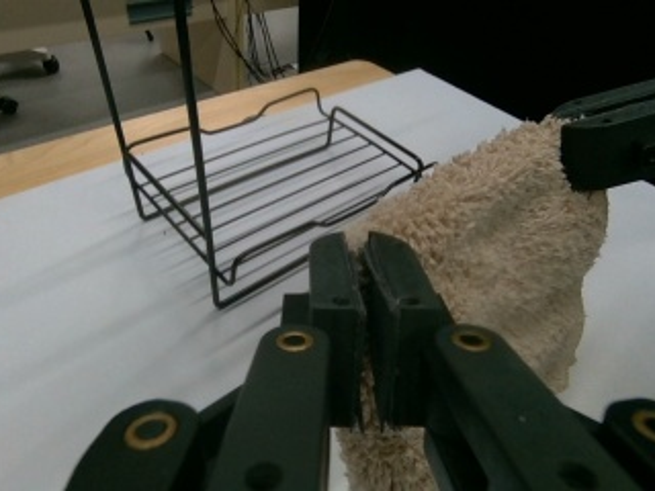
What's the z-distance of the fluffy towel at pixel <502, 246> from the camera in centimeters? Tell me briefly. Maybe 15.3cm.
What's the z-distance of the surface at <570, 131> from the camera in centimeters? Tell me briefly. Maybe 14.5cm.
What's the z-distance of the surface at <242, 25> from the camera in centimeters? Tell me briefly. Maybe 154.1cm.
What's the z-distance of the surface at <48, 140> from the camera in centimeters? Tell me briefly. Maybe 139.8cm.
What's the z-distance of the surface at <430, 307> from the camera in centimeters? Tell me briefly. Maybe 7.6cm.
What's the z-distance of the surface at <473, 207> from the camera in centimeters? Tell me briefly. Maybe 14.4cm.
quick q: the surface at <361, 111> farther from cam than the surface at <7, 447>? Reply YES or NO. YES
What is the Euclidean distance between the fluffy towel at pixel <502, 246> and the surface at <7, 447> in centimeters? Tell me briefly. Best guess: 24.5cm.
